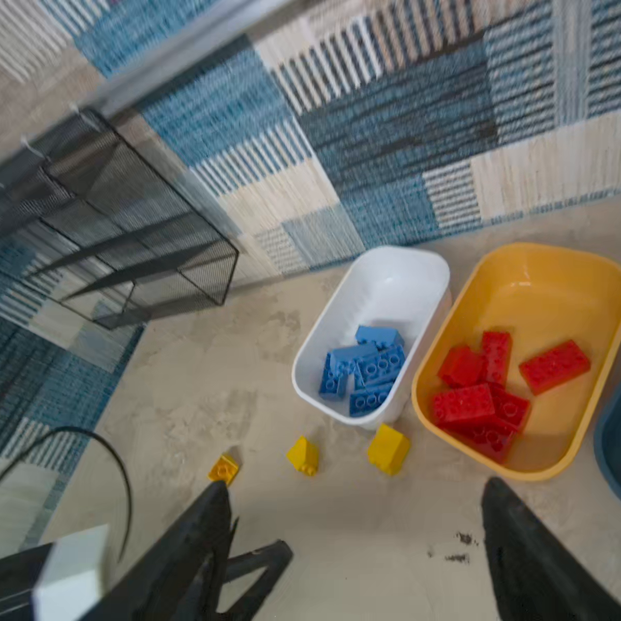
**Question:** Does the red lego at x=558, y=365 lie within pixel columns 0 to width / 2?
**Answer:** no

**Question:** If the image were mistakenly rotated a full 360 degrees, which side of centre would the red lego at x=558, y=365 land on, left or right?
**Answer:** right

